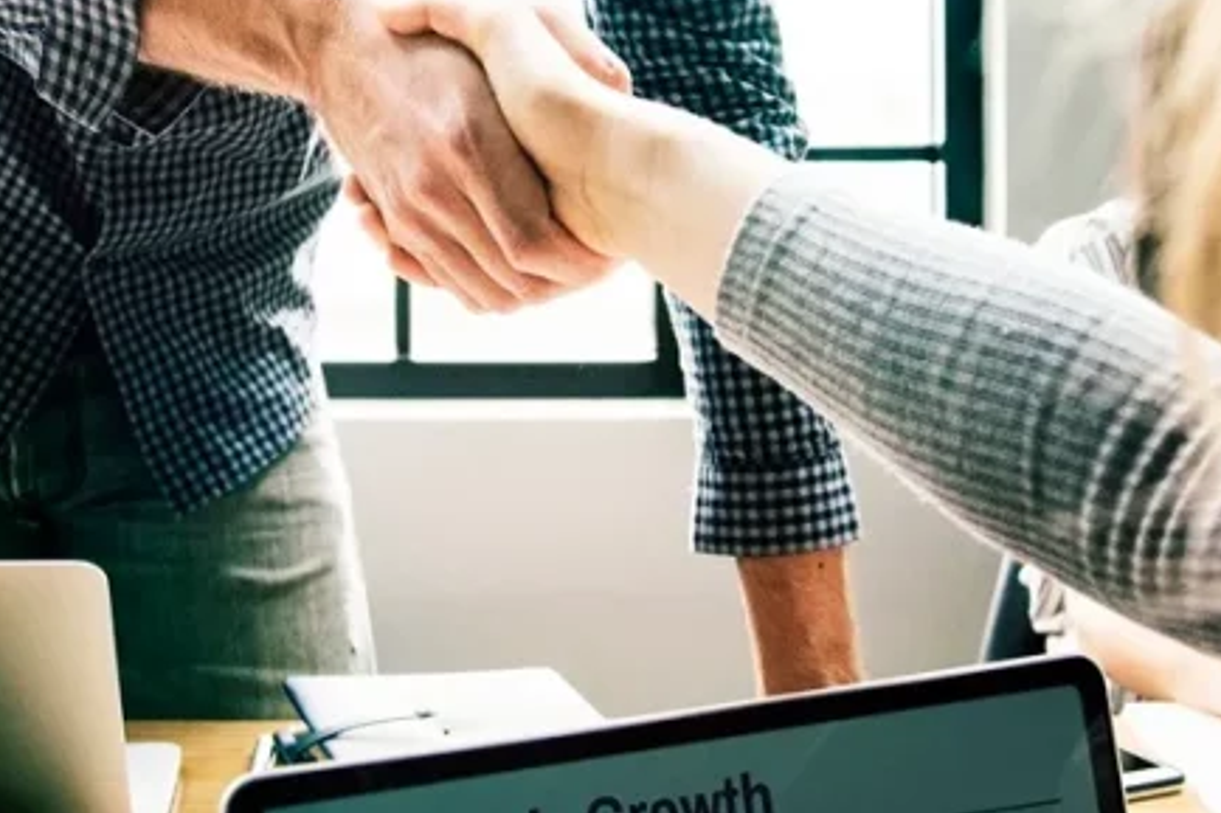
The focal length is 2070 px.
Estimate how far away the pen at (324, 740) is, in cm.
123.2
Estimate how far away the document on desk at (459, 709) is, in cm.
128.3
